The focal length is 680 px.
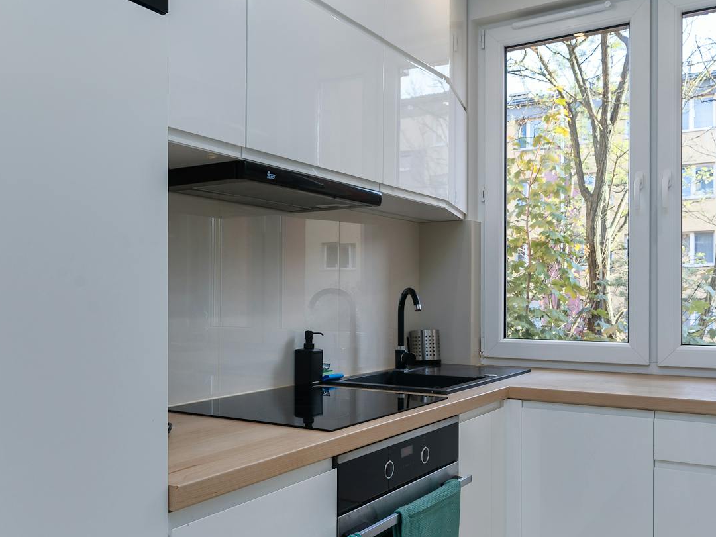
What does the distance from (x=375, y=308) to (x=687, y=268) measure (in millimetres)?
1211

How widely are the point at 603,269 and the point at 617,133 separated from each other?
21.8 inches

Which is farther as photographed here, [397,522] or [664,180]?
[664,180]

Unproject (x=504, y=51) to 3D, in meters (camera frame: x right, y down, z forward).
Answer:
(0.65, -0.95, 3.08)

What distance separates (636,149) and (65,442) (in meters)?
2.51

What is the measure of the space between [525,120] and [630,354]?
109 centimetres

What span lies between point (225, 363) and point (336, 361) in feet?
1.84

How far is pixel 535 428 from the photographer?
7.35 feet

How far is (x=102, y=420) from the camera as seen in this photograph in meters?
0.88

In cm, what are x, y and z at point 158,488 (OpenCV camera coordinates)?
(-28, 32, 95)

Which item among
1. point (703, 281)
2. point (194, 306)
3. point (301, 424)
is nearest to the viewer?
point (301, 424)

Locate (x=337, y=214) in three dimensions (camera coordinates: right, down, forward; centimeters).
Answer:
(-7, -19, 249)

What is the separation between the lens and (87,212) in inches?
34.5

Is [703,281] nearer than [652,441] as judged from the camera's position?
No

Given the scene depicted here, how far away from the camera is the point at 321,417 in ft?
5.22

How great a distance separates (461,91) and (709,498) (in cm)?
177

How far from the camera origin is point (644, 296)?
2684 mm

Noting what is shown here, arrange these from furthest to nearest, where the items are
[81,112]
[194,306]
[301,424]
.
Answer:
[194,306], [301,424], [81,112]

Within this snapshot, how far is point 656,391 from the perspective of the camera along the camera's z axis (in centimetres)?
218

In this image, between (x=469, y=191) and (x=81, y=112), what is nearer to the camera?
(x=81, y=112)

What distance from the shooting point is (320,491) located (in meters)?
1.34

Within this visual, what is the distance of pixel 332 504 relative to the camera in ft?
4.51

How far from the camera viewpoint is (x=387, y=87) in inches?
85.2
